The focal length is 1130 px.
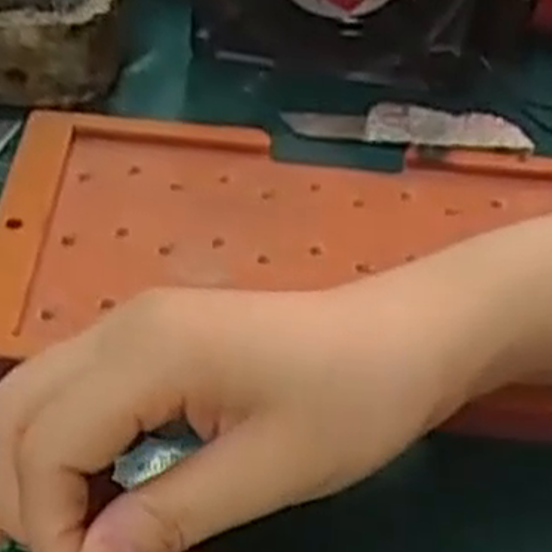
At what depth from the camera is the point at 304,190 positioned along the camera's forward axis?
0.43m

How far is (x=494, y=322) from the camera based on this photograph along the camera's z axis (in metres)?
0.29

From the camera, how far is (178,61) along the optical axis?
1.678ft

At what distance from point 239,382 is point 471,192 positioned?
195 millimetres

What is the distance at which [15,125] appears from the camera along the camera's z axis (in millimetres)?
453

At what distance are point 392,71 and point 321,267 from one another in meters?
0.15

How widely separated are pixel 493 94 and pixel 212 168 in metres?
0.16

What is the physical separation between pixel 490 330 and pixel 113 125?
0.20m

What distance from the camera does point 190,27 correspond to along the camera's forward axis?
516 millimetres

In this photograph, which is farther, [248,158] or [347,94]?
[347,94]

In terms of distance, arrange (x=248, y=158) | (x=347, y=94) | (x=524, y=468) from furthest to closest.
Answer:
(x=347, y=94) → (x=248, y=158) → (x=524, y=468)

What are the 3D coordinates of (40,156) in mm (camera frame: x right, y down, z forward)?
(-87, -44, 418)

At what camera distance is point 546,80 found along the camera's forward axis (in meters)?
0.52

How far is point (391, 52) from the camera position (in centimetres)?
50.4

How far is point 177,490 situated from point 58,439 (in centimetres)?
3.2

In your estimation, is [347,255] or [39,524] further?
[347,255]

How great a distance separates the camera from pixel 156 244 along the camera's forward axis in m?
0.39

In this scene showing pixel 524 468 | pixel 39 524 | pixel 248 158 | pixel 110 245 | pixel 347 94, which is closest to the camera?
pixel 39 524

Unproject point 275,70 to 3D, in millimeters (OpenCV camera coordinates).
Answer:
(-1, -91, 515)

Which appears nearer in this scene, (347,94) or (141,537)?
(141,537)

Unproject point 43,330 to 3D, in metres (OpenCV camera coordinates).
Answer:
(-0.073, 0.017, 0.350)

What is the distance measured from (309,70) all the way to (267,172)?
0.10 metres

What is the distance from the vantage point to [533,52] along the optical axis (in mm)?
531
